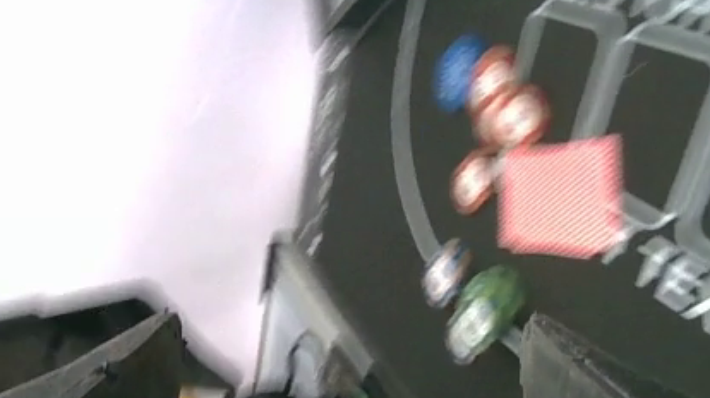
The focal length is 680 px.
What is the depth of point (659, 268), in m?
0.363
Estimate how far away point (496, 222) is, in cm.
48.5
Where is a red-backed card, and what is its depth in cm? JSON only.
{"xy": [558, 189], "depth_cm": 42.7}
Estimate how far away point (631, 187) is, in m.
0.377
